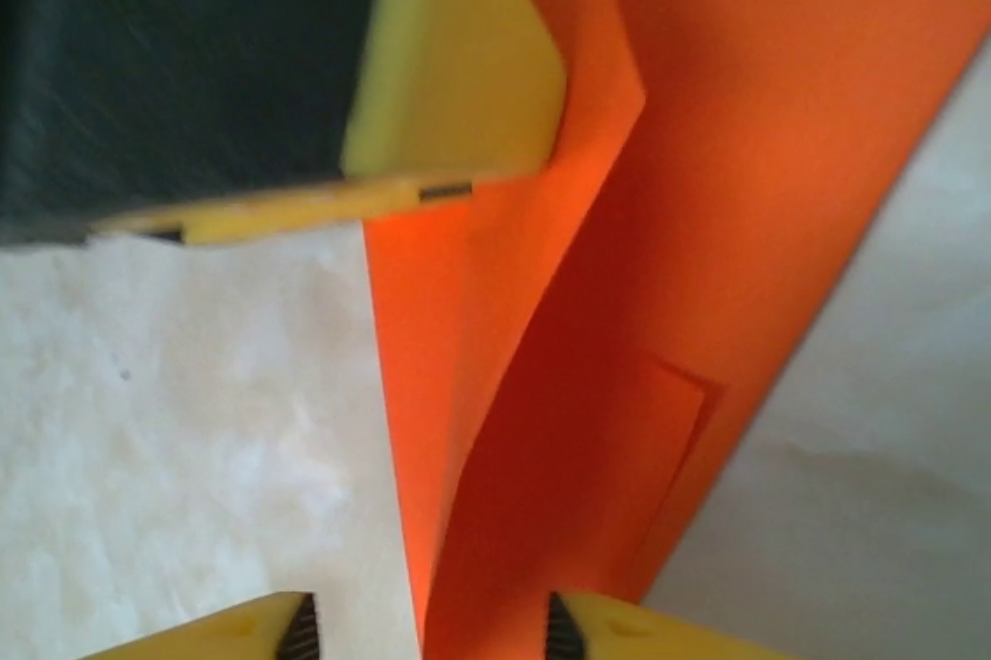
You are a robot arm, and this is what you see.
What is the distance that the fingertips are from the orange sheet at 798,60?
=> About 9.6 centimetres
